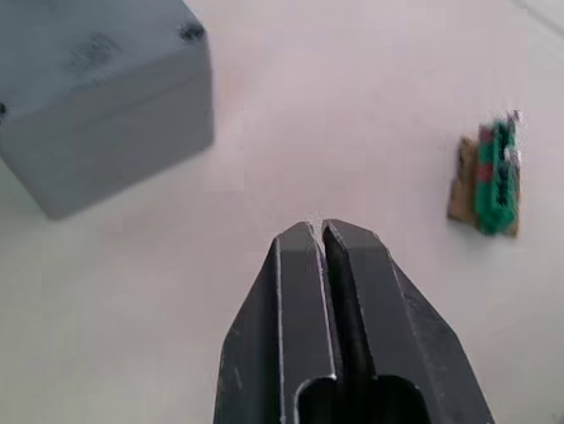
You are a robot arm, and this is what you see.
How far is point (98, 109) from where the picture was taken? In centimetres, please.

14.7 cm.

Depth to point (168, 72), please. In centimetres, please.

15.2 cm.

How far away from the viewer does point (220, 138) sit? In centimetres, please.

20.2 cm.

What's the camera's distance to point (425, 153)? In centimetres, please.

20.3 cm.

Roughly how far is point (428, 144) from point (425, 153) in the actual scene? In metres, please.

0.005 m.

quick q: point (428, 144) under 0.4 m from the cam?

Yes.

